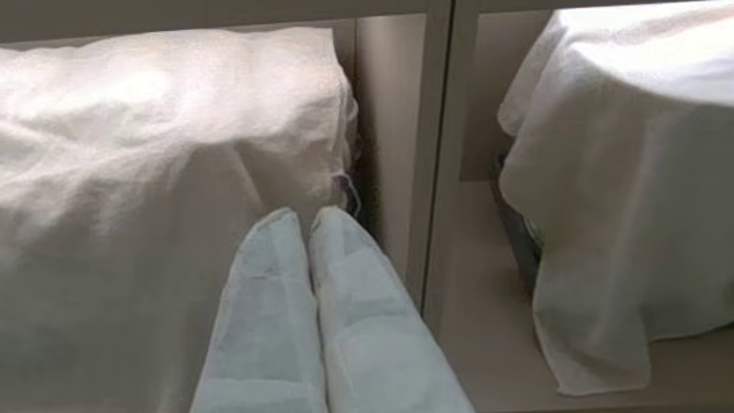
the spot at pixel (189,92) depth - 79.7 centimetres.
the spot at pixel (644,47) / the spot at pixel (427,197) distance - 28.1 centimetres.
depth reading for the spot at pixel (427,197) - 63.9 centimetres.
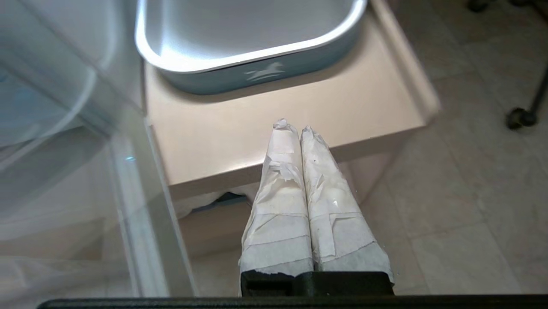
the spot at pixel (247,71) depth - 40.3 centimetres.
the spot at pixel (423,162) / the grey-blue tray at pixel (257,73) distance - 111.7 centimetres.
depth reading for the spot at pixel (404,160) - 126.7 centimetres.
